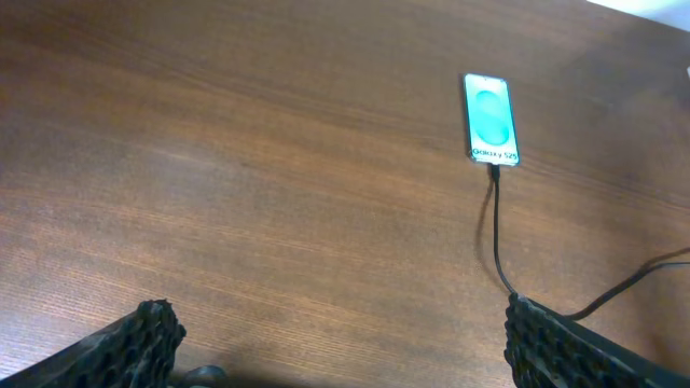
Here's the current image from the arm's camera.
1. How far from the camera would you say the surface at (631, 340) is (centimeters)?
41.2
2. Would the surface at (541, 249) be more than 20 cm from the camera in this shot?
yes
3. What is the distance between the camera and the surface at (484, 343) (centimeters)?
38.1
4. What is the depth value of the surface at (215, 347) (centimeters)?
33.5
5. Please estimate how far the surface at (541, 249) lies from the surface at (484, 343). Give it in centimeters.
14.4
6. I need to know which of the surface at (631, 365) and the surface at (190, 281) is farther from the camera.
surface at (190, 281)
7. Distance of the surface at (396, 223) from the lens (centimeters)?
41.6
